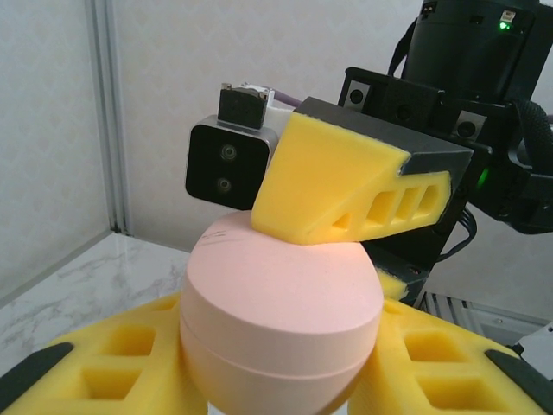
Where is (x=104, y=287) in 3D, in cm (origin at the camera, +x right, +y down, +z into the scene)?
(-31.0, 14.7, 61.0)

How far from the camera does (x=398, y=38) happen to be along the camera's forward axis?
54.6cm

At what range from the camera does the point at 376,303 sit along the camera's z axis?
0.208 feet

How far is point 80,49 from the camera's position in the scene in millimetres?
625

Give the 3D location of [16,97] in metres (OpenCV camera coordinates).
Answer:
(-0.407, -0.173, 0.526)

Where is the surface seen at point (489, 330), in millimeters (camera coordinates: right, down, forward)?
(406, 234, 630)

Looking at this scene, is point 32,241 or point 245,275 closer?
point 245,275

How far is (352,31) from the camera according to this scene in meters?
0.558

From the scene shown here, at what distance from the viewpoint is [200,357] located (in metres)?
0.060

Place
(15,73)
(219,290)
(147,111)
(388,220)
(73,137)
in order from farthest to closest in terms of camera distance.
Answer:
(147,111) → (73,137) → (15,73) → (388,220) → (219,290)

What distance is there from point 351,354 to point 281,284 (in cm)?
1.7

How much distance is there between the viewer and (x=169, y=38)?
0.637 m

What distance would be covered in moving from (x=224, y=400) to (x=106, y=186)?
815mm

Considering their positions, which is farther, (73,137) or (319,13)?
(73,137)

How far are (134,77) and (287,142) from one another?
28.13 inches

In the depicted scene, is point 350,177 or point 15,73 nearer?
point 350,177

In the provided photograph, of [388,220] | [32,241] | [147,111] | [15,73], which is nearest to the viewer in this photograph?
[388,220]

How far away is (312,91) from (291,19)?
124 mm

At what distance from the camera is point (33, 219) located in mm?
606

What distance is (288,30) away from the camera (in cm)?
58.2

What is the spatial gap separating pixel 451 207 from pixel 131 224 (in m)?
0.833

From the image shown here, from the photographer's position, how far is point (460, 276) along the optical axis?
67.6 cm
